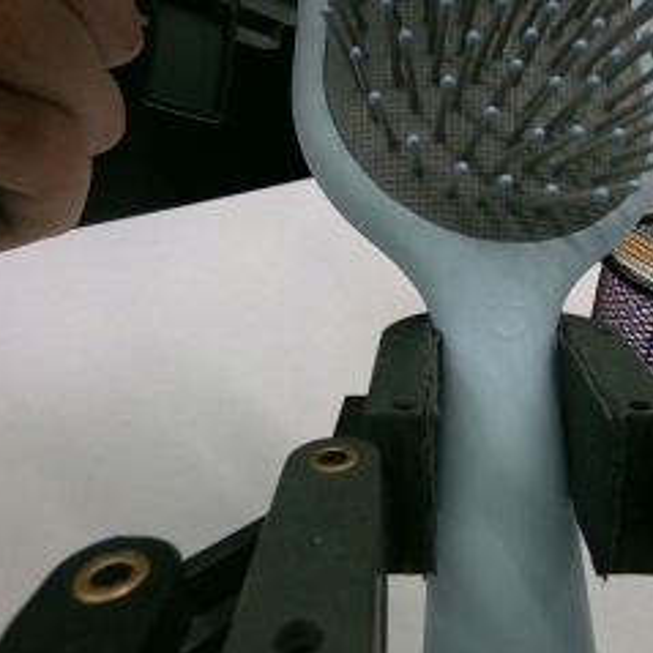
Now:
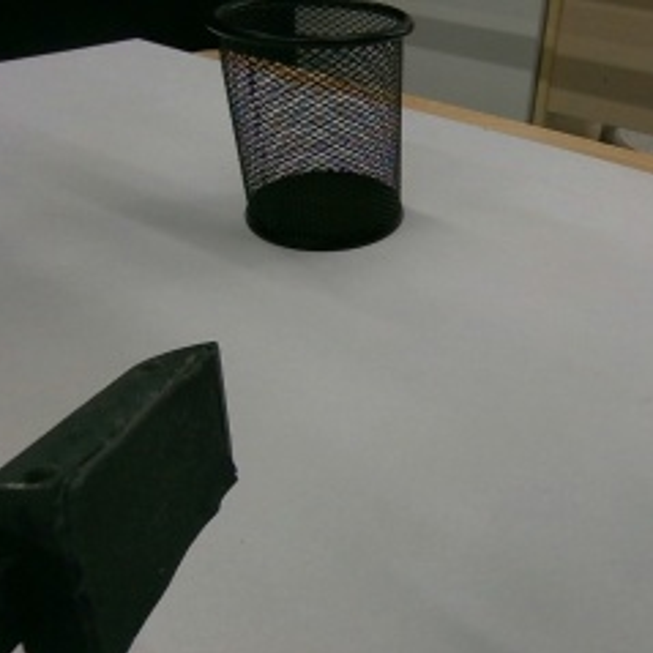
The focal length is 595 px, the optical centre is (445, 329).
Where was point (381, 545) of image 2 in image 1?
out of view
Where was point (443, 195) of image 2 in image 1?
out of view
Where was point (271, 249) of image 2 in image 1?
hidden
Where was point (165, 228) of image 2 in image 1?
hidden
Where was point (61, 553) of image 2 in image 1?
on the gripper
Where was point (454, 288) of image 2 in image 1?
out of view
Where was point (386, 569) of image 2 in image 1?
out of view
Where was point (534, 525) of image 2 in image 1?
out of view
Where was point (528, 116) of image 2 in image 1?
out of view
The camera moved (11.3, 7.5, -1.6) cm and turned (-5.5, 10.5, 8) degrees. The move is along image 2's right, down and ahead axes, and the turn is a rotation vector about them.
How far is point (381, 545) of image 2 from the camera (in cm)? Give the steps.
In image 1: out of view, so can't triangulate
Depth ≈ 16.6 cm
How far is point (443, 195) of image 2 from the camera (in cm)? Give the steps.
In image 1: out of view, so can't triangulate
Depth ≈ 35.4 cm
